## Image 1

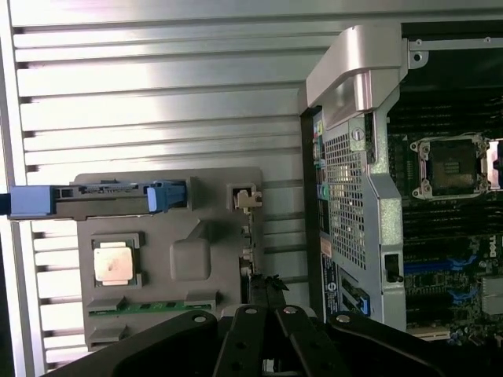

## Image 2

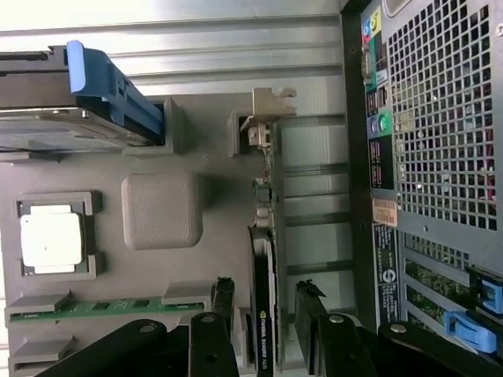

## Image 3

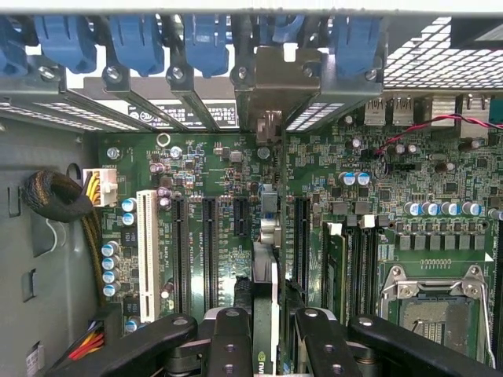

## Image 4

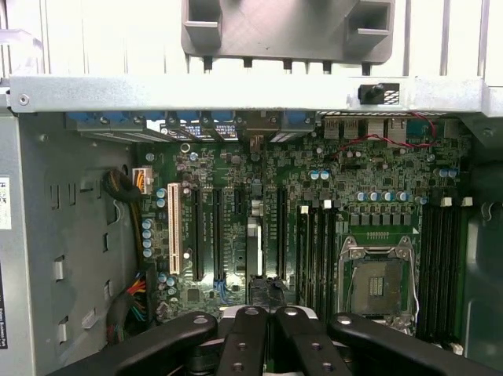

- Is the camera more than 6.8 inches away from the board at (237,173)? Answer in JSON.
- {"estimate": true}
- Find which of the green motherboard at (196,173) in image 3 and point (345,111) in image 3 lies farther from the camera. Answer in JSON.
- {"estimate": "green motherboard at (196,173) in image 3"}
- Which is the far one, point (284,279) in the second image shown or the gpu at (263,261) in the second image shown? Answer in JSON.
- {"estimate": "point (284,279) in the second image shown"}
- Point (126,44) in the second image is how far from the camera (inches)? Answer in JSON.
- {"estimate_in": 10.6}
